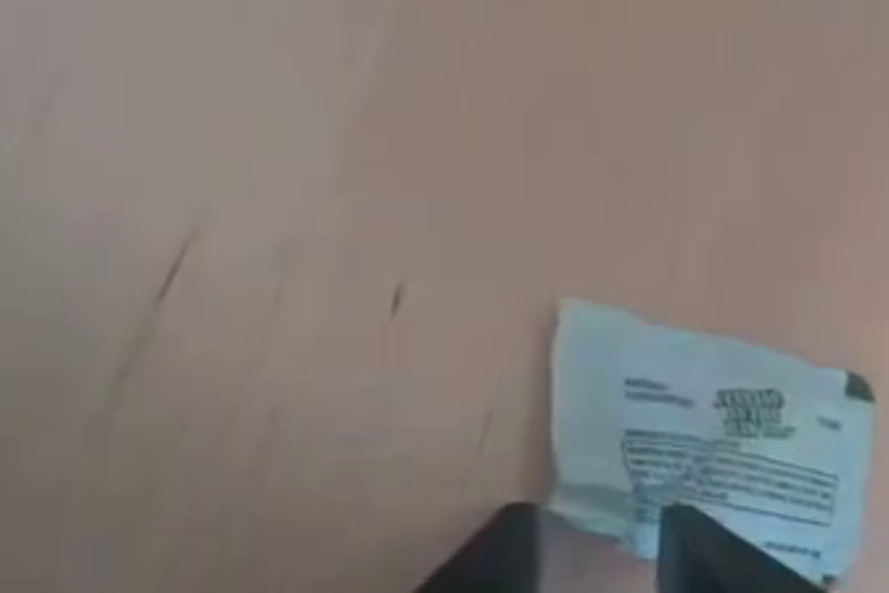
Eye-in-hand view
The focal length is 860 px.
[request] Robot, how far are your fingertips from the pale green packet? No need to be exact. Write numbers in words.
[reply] three centimetres
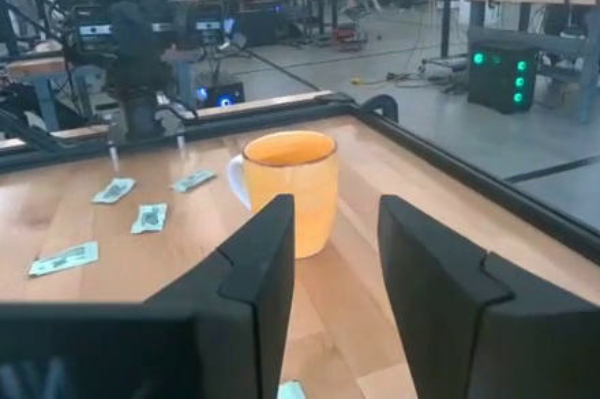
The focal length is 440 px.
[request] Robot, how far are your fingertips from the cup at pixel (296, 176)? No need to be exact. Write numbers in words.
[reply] twenty-six centimetres
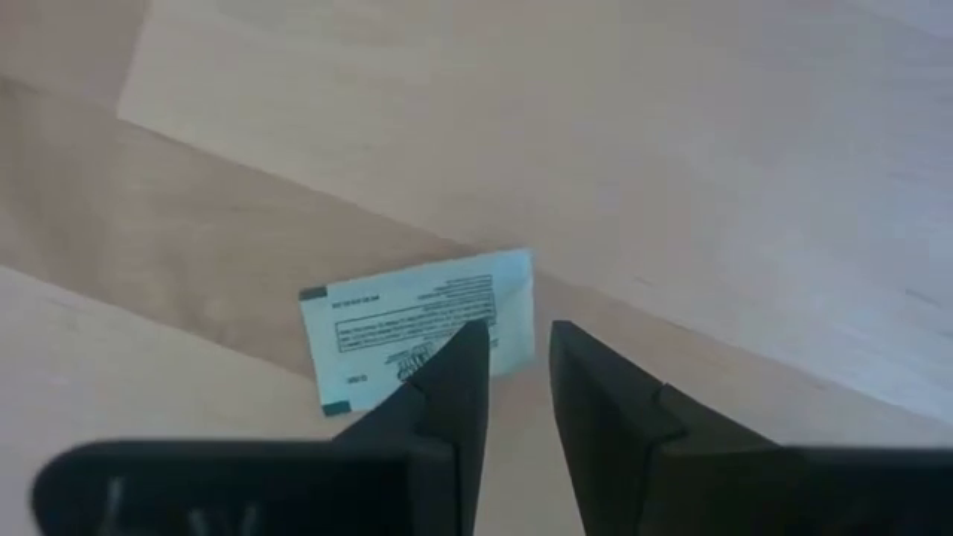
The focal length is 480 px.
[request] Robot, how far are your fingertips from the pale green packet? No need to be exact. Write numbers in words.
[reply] four centimetres
